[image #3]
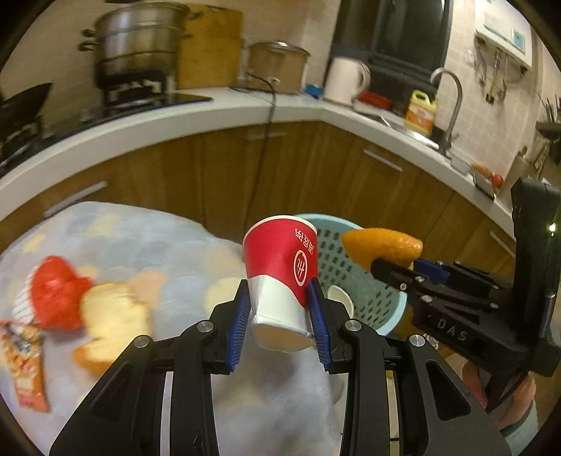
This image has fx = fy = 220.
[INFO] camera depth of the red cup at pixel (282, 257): 110 mm
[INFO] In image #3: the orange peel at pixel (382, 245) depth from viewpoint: 163 mm
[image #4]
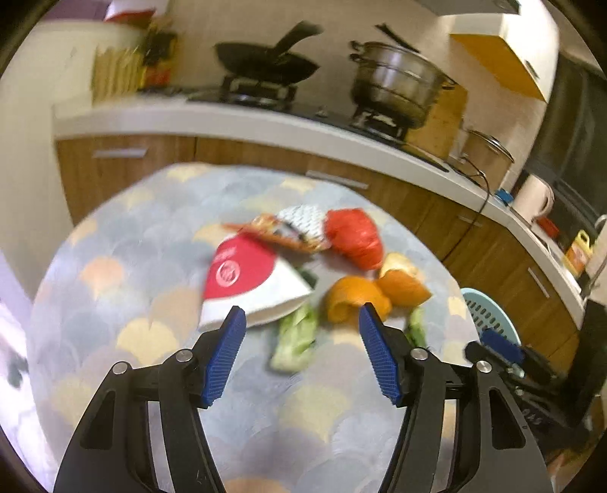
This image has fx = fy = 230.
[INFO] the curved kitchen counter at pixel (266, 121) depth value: 367 mm
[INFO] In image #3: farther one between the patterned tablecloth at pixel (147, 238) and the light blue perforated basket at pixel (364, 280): The light blue perforated basket
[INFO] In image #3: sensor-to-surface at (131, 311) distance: 158 mm
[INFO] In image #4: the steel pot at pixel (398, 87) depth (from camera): 521 mm
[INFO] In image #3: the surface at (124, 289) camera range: 161 mm
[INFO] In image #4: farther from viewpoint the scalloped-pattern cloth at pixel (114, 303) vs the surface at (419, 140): The surface at (419, 140)
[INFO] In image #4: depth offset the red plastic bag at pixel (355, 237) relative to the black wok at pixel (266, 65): -166 mm
